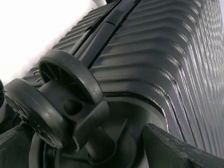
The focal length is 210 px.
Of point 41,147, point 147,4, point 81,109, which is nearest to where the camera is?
point 81,109

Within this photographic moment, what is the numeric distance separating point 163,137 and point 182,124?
0.063m

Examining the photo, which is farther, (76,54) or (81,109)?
(76,54)

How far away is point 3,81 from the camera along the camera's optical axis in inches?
9.83

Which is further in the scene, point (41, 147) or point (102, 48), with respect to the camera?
point (102, 48)

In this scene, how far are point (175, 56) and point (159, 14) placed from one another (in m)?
0.068

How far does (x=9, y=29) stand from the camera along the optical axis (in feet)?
0.882

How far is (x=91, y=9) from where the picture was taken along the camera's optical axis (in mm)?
402

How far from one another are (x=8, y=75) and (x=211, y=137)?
0.859 feet

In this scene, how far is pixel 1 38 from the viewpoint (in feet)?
0.849

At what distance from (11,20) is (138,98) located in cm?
21.7

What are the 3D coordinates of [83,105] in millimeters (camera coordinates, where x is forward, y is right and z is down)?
(108, -15, 11)

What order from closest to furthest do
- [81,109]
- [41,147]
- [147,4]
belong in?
[81,109], [41,147], [147,4]

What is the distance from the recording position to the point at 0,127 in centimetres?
21.2

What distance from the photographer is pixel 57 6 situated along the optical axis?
0.333m

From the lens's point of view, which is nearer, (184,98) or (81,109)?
(81,109)

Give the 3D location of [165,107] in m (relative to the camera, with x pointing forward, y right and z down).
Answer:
(0.146, 0.036, 0.016)

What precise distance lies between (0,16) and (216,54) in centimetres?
28.9

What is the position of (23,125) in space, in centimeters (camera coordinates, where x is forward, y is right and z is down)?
(13.2, -5.8, 2.7)

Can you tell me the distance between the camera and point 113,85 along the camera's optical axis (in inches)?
6.15

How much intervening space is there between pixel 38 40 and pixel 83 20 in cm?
7.9

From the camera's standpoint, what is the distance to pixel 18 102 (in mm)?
99

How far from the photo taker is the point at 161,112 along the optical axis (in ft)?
0.466
